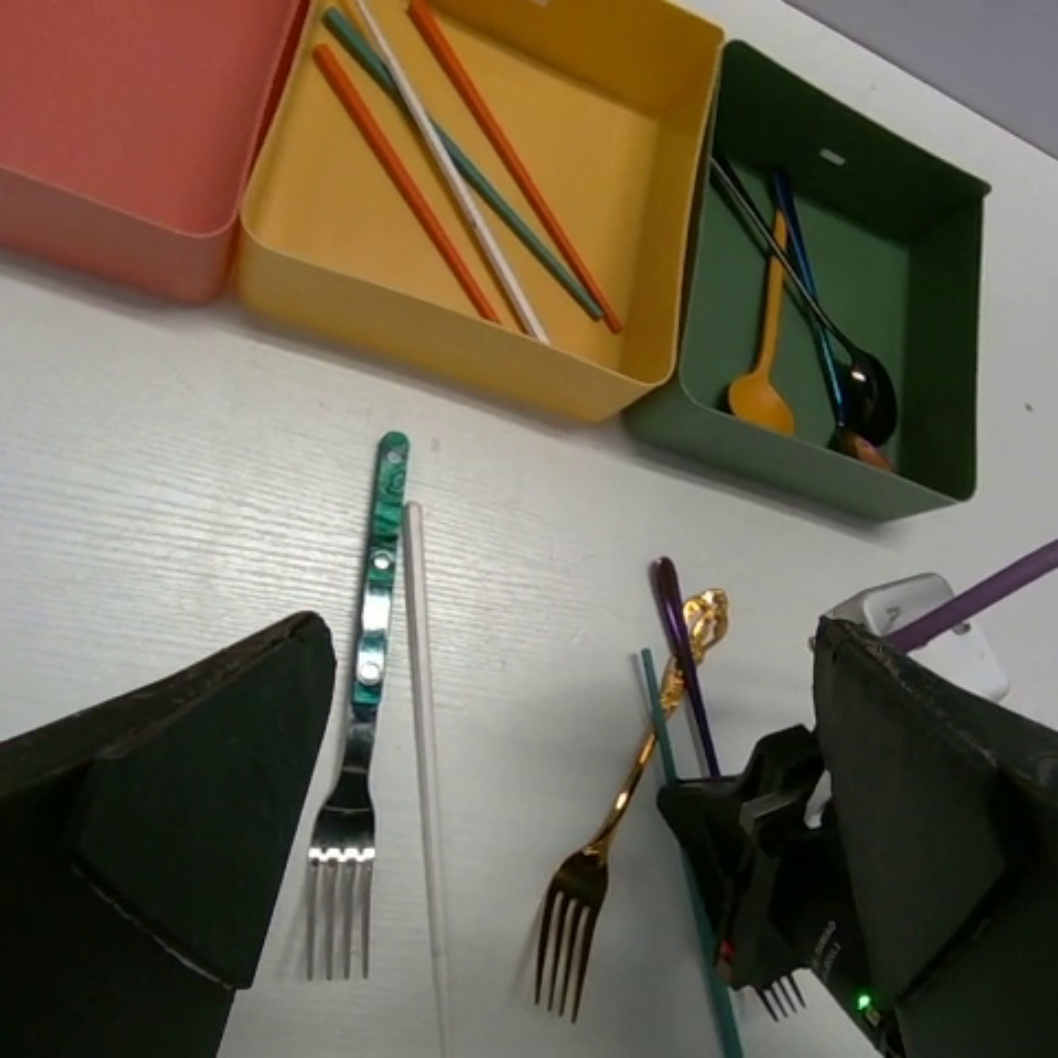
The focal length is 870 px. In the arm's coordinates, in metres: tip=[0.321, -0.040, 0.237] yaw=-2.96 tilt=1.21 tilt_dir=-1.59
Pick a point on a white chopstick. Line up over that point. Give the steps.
White chopstick: at (424, 752)
Going straight down, the gripper lands at: (326, 717)
Offset right in the image ≈ 0.039 m
Offset up in the image ≈ -0.012 m
Image right, in the arm's axes = (cos(yaw), sin(yaw)) = (cos(-2.96), sin(-2.96)) = (-0.984, -0.181)
Image up, in the arm's axes = (-sin(yaw), cos(yaw)) = (0.181, -0.984)
Move = offset right × image right + offset up × image up = 0.039 × (-0.984, -0.181) + (-0.012) × (0.181, -0.984) = (-0.041, 0.005) m
Goal = tip + move = (0.321, -0.040) + (-0.041, 0.005) = (0.280, -0.035) m
Length of the move = √((-0.041)² + 0.005²) = 0.041 m
Lined up before the move (within 0.02 m)? 0.041 ≥ 0.02, so no
